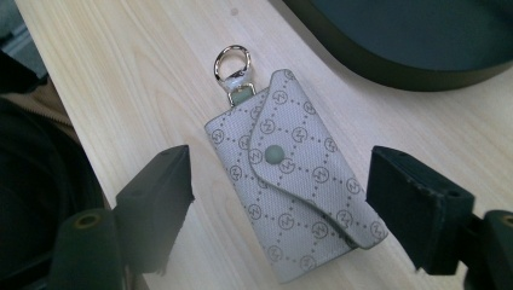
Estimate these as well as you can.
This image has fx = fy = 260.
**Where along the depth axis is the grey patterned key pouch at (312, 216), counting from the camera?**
13.9 cm, roughly.

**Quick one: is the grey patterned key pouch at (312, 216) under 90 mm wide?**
Yes

